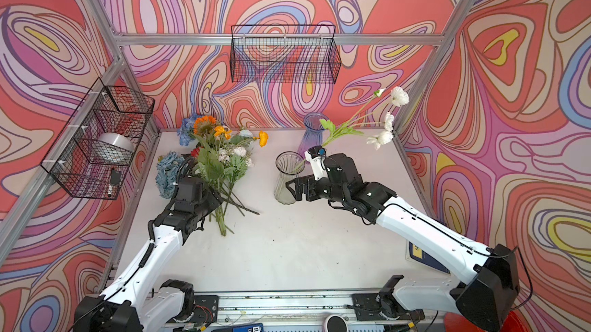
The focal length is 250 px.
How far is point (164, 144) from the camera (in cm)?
118.0
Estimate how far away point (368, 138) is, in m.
0.74
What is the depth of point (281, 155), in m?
0.86
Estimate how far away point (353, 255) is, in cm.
85.6
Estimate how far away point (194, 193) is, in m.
0.66
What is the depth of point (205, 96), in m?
1.14
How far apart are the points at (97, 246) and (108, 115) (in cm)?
43.0
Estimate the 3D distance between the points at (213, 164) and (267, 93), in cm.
41.5
